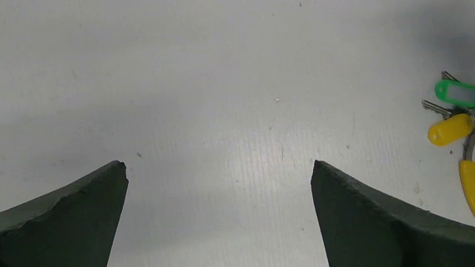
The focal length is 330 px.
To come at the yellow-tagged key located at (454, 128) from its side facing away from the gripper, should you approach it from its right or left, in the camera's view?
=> Right
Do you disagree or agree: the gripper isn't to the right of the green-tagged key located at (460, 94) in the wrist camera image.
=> Agree
